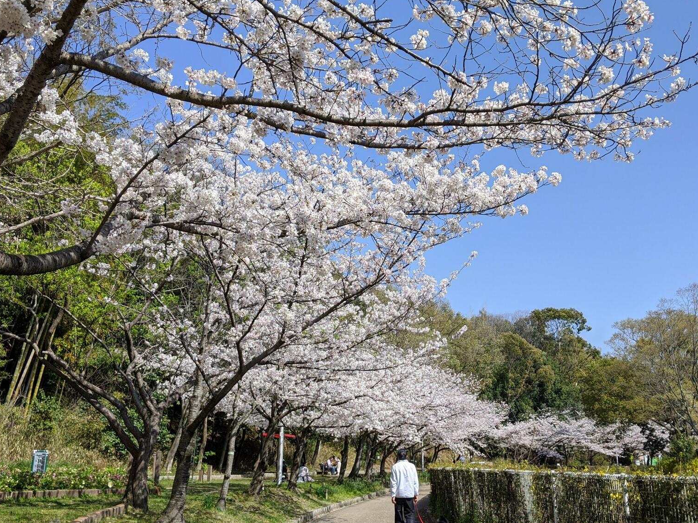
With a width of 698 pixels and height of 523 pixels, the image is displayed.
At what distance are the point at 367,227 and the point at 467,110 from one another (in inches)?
145

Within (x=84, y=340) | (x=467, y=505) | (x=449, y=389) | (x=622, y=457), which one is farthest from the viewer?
(x=622, y=457)

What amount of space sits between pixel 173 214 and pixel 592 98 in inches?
182

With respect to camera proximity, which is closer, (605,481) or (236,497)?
(605,481)

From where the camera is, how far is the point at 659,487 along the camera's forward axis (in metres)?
5.84

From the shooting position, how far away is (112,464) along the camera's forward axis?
20.7 meters

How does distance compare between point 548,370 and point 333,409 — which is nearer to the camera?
point 333,409

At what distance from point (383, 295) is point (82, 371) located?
8413mm

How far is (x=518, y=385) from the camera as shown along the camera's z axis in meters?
50.6

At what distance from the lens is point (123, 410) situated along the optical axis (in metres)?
9.21

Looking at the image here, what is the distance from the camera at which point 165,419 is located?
25.9 m

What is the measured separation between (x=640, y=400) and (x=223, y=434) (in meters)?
23.1

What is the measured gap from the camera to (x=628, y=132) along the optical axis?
15.9 feet

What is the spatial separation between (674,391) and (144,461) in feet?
93.1

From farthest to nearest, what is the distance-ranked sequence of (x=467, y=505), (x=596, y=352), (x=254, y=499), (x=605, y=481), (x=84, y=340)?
(x=596, y=352) > (x=84, y=340) > (x=254, y=499) > (x=467, y=505) > (x=605, y=481)

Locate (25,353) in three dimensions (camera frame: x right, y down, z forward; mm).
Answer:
(-10953, 3134, 22146)

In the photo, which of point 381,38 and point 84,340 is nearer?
point 381,38

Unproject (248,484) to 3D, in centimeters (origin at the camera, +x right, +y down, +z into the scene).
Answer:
(-389, 872, 2488)

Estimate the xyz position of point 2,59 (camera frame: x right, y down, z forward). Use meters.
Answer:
(-3.11, -1.83, 5.82)

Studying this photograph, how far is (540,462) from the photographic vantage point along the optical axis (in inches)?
1856

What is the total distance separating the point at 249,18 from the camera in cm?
496

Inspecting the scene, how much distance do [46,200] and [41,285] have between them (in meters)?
6.41

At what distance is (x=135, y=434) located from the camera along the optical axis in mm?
9808
